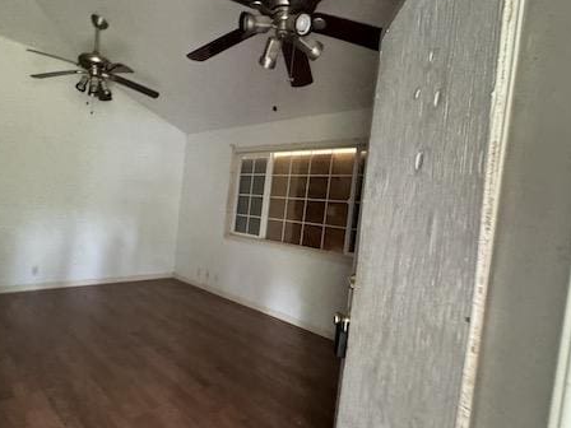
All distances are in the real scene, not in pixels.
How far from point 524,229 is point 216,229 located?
4352 millimetres

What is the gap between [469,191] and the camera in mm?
429

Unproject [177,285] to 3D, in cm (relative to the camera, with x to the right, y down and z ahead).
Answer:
(-169, 112, 456)

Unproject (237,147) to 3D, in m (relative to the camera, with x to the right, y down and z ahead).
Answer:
(-0.71, -0.93, 4.30)

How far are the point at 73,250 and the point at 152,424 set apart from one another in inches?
123

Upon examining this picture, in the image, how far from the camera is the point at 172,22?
2593mm

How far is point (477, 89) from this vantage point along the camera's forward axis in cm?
44

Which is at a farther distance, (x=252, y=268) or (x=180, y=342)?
(x=252, y=268)

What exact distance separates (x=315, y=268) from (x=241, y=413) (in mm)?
1842

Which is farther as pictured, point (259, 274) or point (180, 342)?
point (259, 274)

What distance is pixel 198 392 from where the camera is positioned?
2012 mm

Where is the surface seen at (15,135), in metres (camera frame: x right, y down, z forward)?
(-3.09, -0.89, 3.20)

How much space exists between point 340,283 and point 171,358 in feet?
5.94

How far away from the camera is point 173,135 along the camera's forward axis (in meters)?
4.80

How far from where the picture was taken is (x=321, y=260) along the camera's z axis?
11.4 ft

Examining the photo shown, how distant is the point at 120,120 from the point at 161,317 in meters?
2.78

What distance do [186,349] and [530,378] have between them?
9.10 ft

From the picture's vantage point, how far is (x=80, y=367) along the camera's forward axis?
2.07 metres

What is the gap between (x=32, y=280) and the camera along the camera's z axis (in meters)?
3.47

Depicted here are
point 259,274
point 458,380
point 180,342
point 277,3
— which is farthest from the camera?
point 259,274

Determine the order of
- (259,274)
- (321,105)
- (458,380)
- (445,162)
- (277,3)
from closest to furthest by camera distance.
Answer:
(458,380) < (445,162) < (277,3) < (321,105) < (259,274)

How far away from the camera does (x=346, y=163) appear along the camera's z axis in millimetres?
3484

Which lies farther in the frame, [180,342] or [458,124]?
[180,342]
